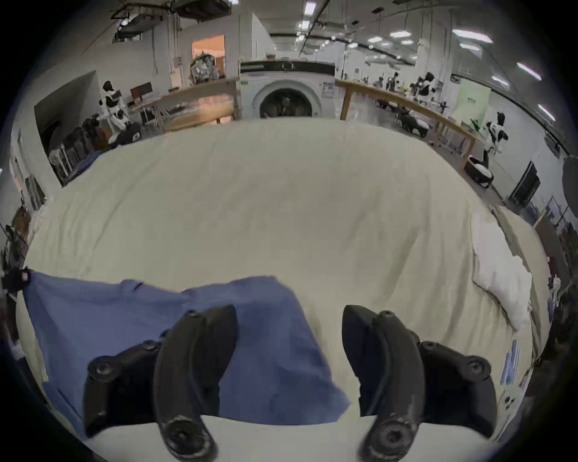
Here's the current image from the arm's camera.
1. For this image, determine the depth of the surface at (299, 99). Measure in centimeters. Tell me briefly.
The camera is 89.0 centimeters from the surface at (299, 99).
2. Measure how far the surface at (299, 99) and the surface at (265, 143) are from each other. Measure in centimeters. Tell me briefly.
That's roughly 81.7 centimeters.
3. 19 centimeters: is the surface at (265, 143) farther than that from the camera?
yes
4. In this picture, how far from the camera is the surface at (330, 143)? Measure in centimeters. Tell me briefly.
I'd estimate 39.7 centimeters.
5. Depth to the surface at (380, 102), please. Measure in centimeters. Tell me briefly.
The surface at (380, 102) sits about 412.4 centimeters away.
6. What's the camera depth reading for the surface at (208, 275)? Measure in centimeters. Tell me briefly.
I'd say 18.1 centimeters.
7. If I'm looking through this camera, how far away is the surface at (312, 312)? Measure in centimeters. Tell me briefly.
16.0 centimeters, roughly.
